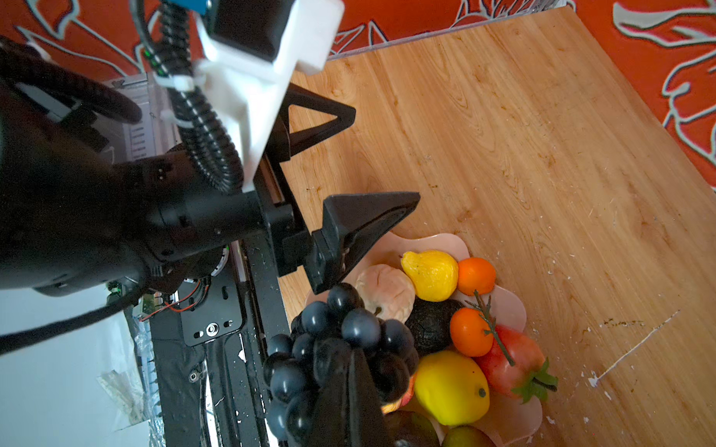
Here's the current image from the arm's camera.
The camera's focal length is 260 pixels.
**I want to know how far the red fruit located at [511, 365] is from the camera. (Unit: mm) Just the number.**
258

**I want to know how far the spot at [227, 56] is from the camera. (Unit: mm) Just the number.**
93

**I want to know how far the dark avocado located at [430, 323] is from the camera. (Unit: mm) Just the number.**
289

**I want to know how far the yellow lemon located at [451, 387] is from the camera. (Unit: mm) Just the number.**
252

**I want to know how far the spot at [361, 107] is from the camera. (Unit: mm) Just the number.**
434

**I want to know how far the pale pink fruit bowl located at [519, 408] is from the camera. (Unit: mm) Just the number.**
276

